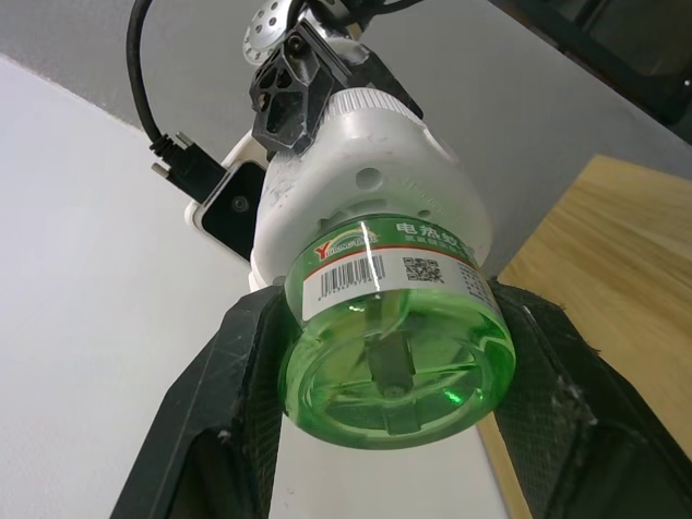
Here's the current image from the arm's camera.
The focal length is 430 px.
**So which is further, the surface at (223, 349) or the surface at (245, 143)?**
The surface at (245, 143)

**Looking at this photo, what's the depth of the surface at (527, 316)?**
73 mm

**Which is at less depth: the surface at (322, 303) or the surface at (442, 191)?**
The surface at (322, 303)

